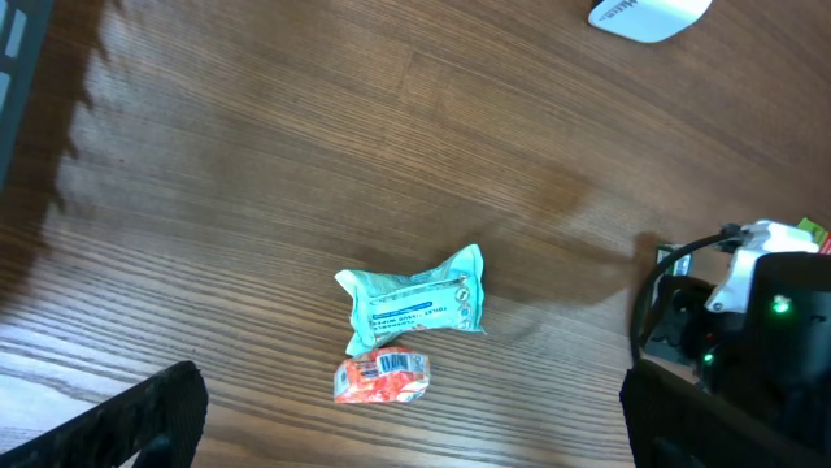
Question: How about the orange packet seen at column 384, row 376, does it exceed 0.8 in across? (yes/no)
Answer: Yes.

